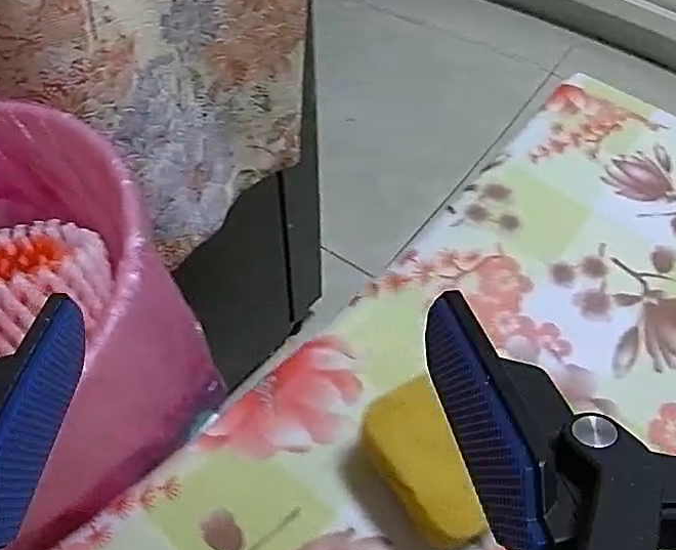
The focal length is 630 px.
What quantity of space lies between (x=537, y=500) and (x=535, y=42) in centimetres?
169.8

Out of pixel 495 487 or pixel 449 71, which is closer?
pixel 495 487

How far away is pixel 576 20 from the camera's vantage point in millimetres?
1565

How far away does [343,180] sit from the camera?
1251 millimetres

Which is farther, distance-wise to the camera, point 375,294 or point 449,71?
point 449,71

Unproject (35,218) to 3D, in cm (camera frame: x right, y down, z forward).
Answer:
(-18.2, -2.9, 35.0)

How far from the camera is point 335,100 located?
1.417 metres

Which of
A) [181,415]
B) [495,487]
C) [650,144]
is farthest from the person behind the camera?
[650,144]

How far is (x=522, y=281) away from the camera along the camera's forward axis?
321 millimetres

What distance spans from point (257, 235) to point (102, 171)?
0.478 metres

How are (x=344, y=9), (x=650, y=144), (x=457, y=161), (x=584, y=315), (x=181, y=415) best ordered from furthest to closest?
1. (x=344, y=9)
2. (x=457, y=161)
3. (x=650, y=144)
4. (x=584, y=315)
5. (x=181, y=415)

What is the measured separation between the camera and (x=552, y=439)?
0.086m

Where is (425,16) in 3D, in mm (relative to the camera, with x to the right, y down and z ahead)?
(259, -708, 1651)

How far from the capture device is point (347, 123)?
53.53 inches

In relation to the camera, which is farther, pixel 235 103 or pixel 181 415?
pixel 235 103

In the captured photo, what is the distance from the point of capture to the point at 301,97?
627 mm

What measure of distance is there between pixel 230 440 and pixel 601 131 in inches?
12.07

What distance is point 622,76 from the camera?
1468mm

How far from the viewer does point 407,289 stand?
1.048 feet

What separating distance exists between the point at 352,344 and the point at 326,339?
0.042 ft

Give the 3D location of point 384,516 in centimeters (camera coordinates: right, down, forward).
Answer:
(2.1, 10.0, 24.8)
